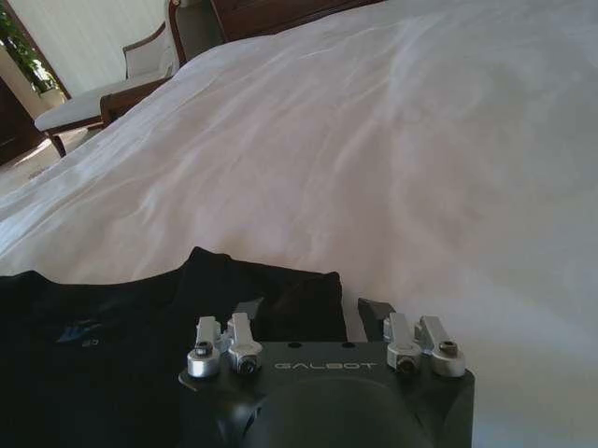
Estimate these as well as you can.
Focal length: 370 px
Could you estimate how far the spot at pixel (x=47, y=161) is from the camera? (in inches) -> 135.3
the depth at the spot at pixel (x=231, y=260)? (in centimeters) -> 26.5
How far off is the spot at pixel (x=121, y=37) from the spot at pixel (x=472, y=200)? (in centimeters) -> 392.1
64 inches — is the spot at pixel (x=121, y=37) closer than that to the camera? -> no
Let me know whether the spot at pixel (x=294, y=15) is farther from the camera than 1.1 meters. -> yes
